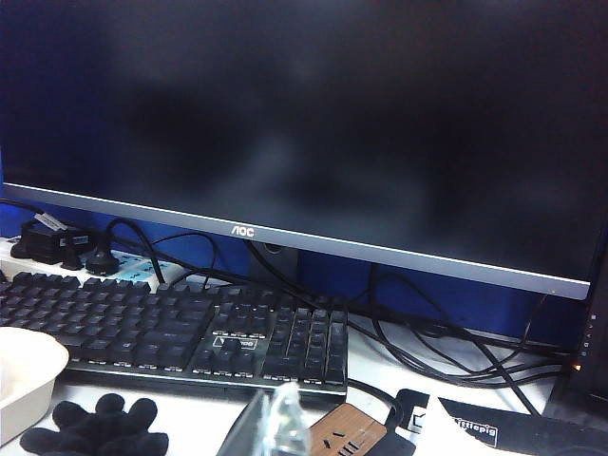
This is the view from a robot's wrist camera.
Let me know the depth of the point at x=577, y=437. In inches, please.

The camera is 14.6 in from the point at x=577, y=437.

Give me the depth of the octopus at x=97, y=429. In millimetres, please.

Approximately 291 mm.

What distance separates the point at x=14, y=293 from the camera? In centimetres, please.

About 47.3 cm from the camera.

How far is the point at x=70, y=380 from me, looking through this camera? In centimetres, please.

Its depth is about 40.0 cm.

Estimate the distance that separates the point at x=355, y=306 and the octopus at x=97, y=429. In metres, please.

About 0.338 m apart.

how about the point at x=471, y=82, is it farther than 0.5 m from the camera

Nope.

